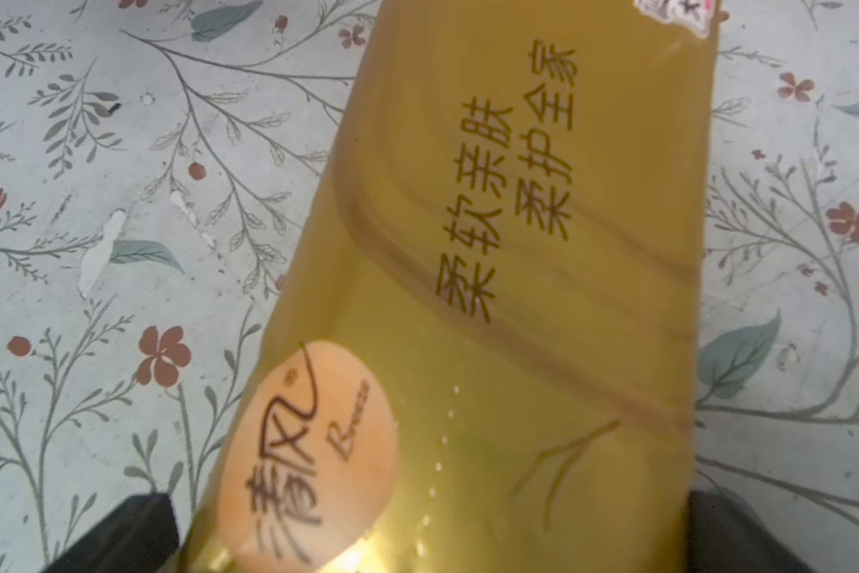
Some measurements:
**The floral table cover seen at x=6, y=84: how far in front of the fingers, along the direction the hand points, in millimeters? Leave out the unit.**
171

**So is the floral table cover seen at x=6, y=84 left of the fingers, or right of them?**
left

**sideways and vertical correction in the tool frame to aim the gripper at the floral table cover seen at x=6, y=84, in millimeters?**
183 left and 31 up

